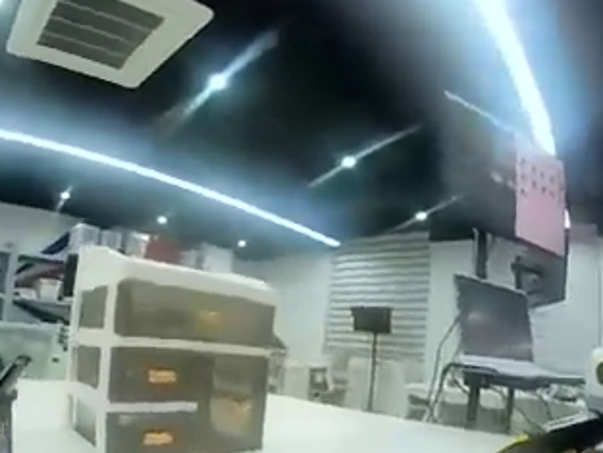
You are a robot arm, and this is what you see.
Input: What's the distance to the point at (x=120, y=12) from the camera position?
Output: 178 centimeters
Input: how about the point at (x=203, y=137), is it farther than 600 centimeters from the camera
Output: no
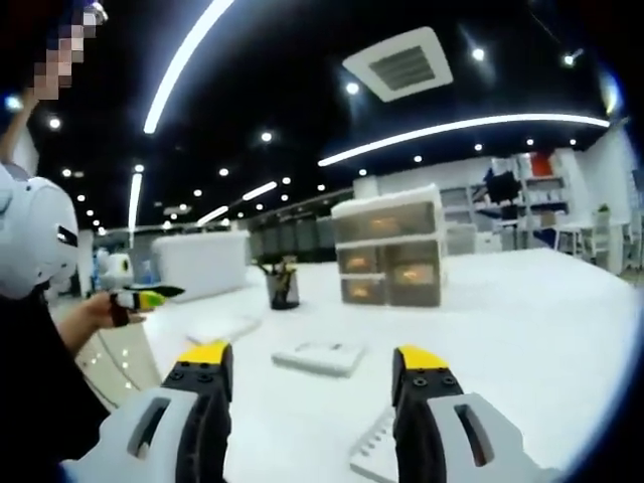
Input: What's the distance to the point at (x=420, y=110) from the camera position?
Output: 255 centimeters
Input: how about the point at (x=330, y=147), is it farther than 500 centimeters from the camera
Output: no
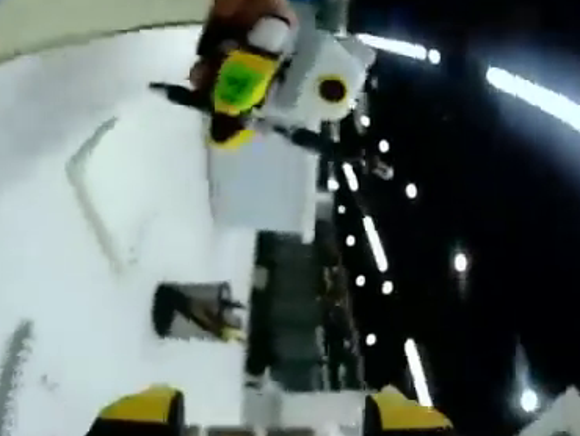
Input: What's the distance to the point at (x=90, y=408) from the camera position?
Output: 22 centimeters
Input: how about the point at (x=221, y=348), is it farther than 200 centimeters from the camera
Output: no
